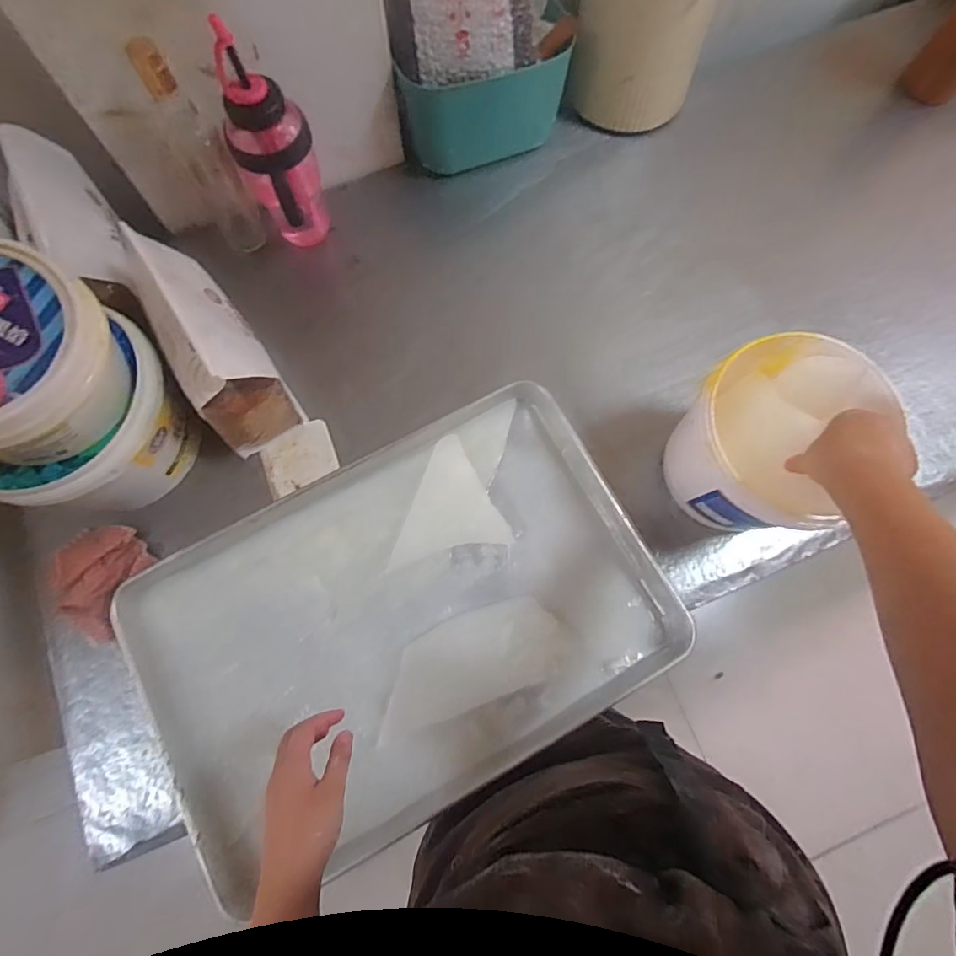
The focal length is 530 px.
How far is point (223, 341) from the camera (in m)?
0.585
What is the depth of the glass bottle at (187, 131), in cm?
67.5
